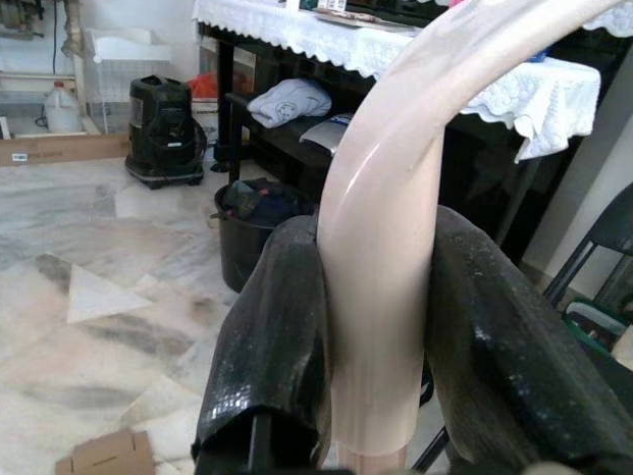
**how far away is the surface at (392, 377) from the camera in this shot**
8.4 centimetres

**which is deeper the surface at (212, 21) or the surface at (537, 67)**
the surface at (212, 21)

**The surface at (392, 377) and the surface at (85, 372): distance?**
102.4 centimetres

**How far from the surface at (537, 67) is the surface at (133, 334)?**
106.3 centimetres

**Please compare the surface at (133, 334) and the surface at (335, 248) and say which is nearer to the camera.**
the surface at (335, 248)

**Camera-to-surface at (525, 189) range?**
91.6 centimetres

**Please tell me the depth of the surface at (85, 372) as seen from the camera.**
91.6 centimetres

